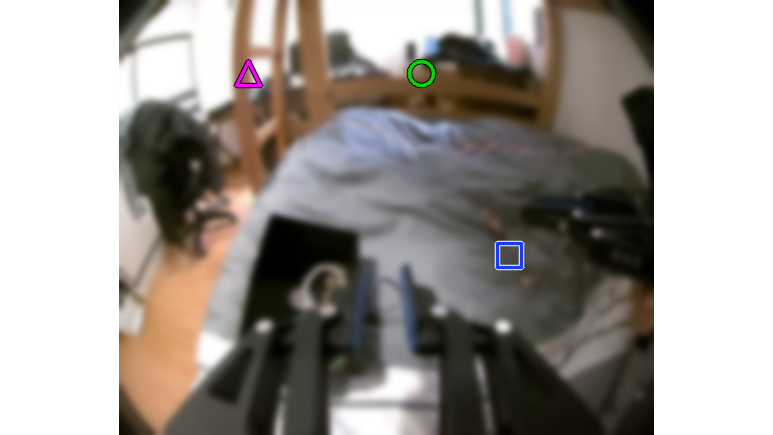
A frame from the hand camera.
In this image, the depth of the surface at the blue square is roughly 28.2 centimeters.
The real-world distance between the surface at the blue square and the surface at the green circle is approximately 148.3 centimeters.
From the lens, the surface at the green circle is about 124.8 centimeters away.
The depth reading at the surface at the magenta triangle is 32.8 centimeters.
